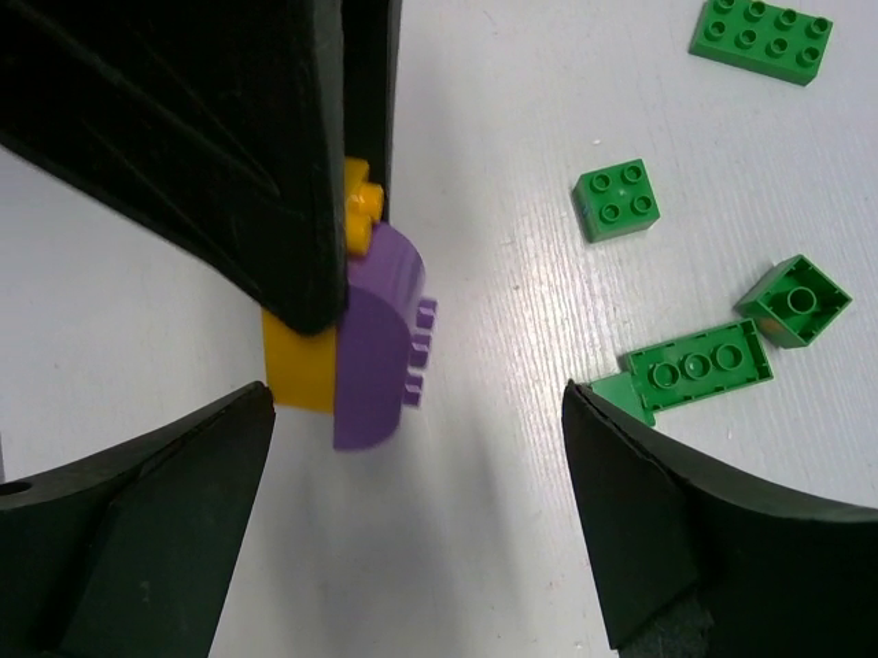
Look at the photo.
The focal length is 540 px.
The width of the green brick at pixel (797, 300) is 4 cm.
In camera coordinates, the green brick at pixel (797, 300) has a depth of 26 cm.
